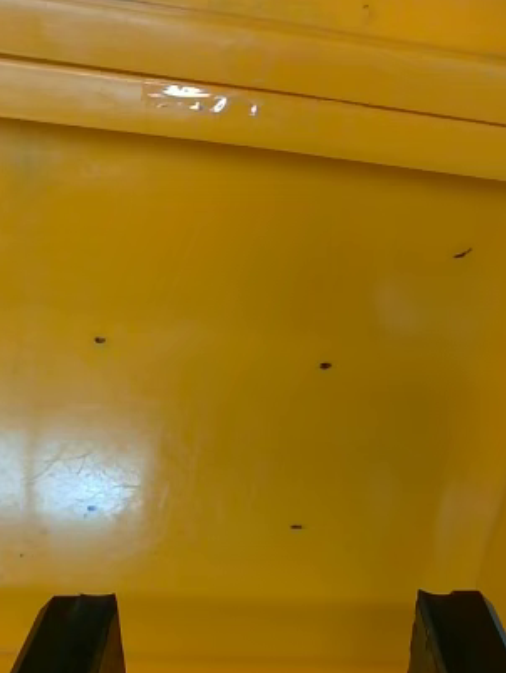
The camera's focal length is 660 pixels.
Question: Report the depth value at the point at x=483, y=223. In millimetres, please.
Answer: 259 millimetres

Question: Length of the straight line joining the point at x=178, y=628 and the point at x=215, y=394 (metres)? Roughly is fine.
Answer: 0.14 metres

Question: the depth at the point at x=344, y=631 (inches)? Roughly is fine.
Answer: 14 inches

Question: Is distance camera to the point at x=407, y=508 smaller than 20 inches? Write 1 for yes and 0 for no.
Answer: 1

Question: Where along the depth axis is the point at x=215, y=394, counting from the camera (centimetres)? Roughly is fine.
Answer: 28 centimetres

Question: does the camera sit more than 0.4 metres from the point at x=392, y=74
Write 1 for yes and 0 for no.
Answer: 0

